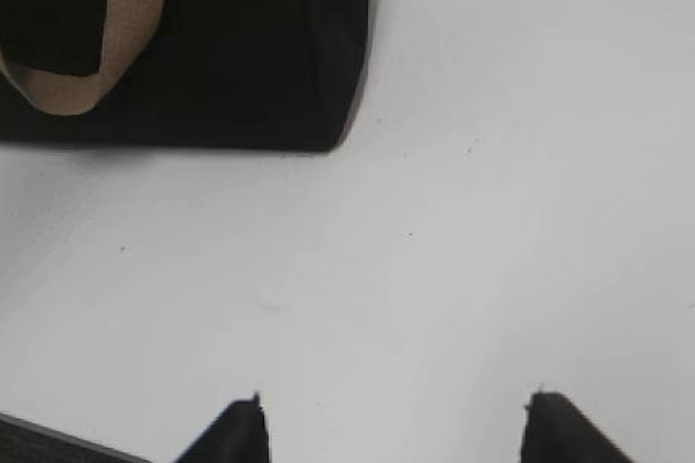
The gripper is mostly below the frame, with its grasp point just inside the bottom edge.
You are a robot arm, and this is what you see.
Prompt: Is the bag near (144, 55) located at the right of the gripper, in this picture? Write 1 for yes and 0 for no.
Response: 0

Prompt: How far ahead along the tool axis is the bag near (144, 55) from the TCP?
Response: 28.7 centimeters

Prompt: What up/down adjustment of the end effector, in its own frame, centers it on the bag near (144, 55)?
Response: up 3.1 centimeters

